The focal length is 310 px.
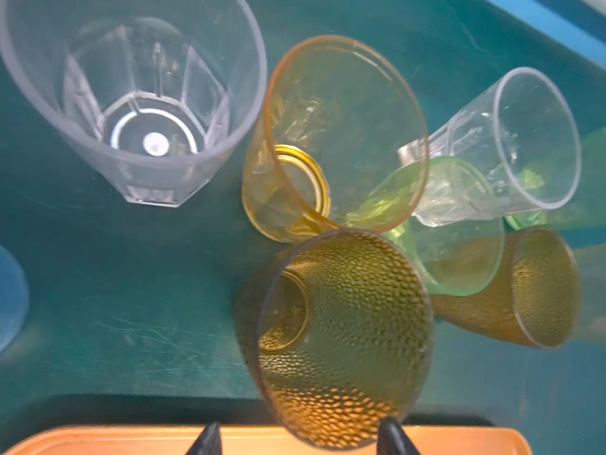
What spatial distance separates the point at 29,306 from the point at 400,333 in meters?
0.183

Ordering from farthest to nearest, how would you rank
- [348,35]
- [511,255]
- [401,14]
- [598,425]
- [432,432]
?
1. [598,425]
2. [401,14]
3. [348,35]
4. [432,432]
5. [511,255]

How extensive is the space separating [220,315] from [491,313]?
170 mm

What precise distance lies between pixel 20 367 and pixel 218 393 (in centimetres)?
9.9

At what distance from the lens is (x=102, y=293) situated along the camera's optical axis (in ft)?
0.547

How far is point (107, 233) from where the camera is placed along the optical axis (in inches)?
6.81

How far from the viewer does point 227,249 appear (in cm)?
19.8

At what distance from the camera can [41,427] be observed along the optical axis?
0.477ft

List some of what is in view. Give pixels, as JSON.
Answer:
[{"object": "amber glass", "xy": [333, 140]}, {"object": "short clear glass", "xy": [130, 83]}]

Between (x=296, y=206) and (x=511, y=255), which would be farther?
(x=511, y=255)

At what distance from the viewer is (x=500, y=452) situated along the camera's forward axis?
25.4cm

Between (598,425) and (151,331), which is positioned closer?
(151,331)

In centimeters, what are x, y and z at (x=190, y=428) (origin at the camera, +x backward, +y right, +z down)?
(-16.7, -6.3, 10.6)

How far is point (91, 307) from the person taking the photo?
163 mm

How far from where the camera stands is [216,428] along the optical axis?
0.087 metres

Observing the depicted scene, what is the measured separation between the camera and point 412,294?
0.438ft

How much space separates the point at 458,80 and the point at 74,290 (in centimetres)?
35.3

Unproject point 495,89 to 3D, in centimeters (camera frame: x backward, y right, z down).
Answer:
(-19.0, 11.2, -7.4)
